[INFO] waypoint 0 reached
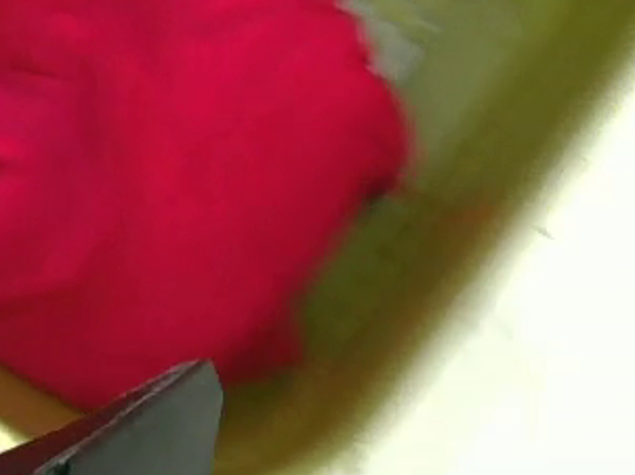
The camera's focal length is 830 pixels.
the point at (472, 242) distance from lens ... 298 mm
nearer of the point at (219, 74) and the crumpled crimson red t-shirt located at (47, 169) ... The crumpled crimson red t-shirt located at (47, 169)
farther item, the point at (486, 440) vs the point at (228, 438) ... The point at (486, 440)
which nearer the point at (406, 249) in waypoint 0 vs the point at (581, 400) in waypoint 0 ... The point at (406, 249) in waypoint 0
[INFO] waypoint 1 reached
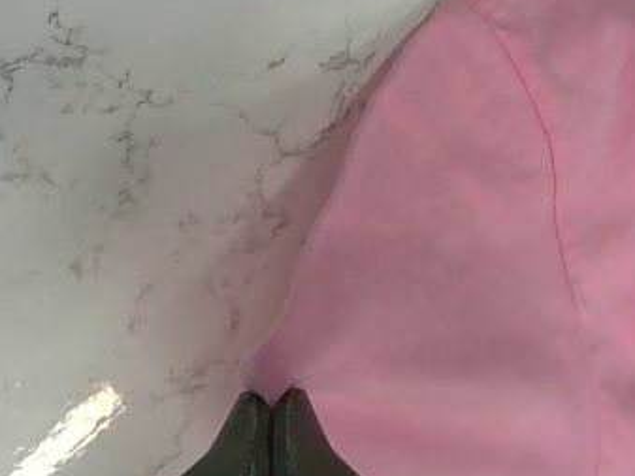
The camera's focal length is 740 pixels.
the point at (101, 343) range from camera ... 210 mm
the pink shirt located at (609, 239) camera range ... 291 mm
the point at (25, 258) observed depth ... 198 mm
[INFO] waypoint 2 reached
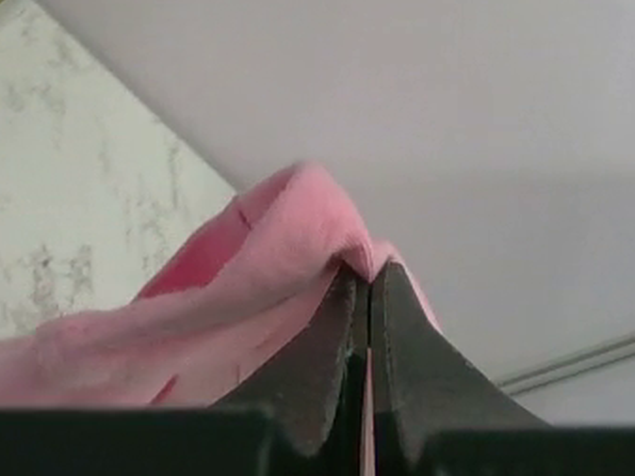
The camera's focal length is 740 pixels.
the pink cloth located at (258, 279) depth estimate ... 163 mm
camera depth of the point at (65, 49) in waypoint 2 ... 787 mm
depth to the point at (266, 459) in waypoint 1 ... 105 mm
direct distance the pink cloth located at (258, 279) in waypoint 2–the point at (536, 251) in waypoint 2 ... 880 mm
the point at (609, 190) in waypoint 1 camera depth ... 287 mm
